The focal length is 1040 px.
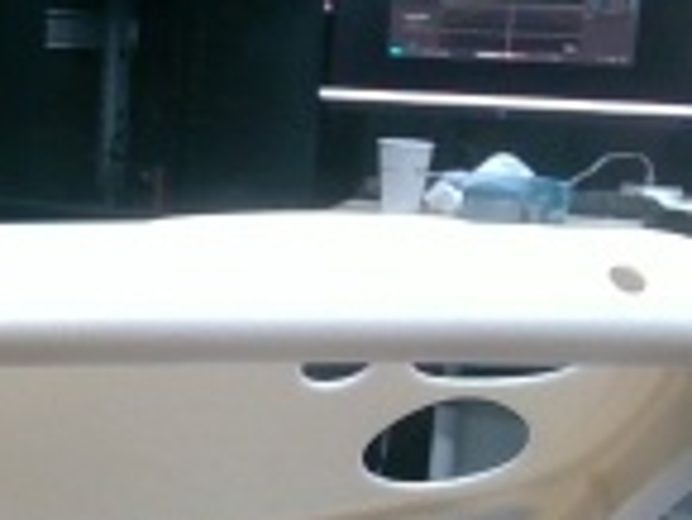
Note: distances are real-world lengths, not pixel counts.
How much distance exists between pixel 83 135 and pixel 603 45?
3.585 feet

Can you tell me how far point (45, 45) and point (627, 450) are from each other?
67.09 inches

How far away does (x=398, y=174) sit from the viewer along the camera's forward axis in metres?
1.491

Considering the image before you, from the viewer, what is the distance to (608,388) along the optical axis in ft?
0.316

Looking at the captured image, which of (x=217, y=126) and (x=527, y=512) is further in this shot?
(x=217, y=126)

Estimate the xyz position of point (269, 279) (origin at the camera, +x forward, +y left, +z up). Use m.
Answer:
(0.074, 0.006, -0.001)

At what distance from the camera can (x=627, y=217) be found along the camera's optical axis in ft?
5.099

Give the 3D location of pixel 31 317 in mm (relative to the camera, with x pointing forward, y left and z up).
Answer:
(68, 21, -4)

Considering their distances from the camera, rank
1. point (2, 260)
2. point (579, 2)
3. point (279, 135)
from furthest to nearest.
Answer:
point (279, 135)
point (579, 2)
point (2, 260)

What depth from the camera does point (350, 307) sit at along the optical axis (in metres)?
0.074

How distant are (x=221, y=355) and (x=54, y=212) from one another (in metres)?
1.350

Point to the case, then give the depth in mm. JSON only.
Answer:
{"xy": [255, 503], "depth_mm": 95}

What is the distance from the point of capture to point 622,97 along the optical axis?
67.51 inches

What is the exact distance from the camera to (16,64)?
168.3 centimetres

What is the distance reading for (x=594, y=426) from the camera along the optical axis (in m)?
0.099

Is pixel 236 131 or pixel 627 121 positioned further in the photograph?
pixel 236 131

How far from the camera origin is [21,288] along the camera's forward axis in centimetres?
6.9

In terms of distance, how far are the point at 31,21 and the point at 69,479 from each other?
5.607 feet
